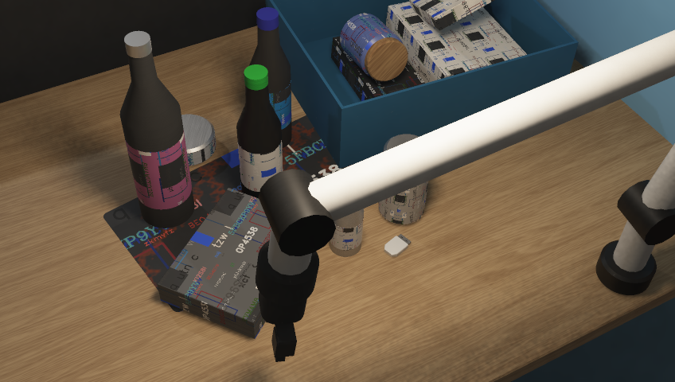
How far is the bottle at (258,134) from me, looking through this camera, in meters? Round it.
Its depth is about 1.1 m.
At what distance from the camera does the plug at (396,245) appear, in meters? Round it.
Roughly 1.2 m.
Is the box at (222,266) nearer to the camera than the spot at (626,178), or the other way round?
Looks like the box at (222,266).
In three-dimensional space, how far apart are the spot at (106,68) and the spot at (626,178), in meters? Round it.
Around 0.9 m.
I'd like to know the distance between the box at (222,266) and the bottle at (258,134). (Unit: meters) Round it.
It's about 0.2 m.
